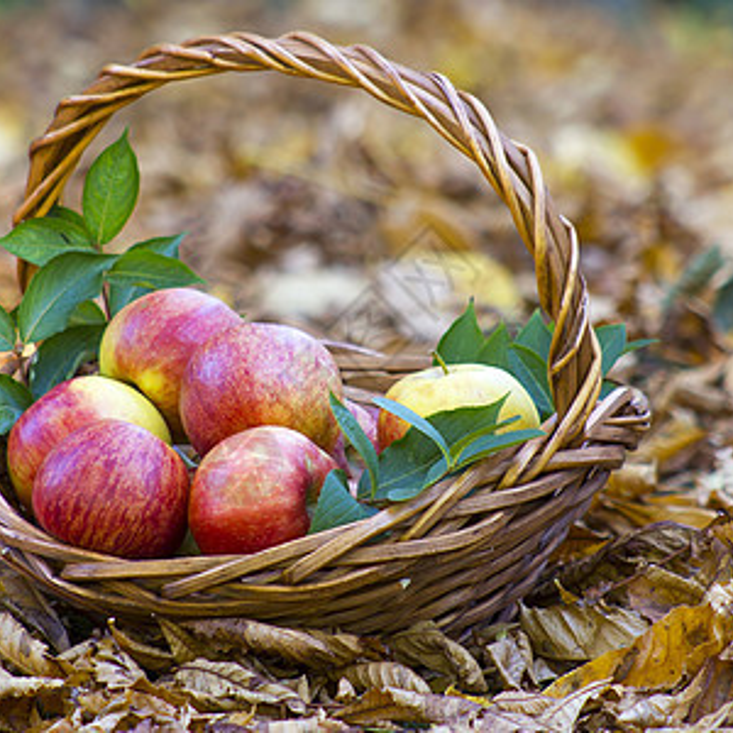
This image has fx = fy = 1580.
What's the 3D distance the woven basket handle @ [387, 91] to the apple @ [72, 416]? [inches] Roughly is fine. About 9 in.
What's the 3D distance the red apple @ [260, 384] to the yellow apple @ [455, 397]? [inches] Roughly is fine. About 4 in.
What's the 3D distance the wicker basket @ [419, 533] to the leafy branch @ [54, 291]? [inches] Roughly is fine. About 10 in.
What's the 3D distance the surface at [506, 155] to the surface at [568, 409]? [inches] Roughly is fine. About 5 in.
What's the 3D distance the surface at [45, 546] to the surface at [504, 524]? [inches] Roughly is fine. About 8 in.
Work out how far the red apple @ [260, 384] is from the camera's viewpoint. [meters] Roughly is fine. About 0.76 m.
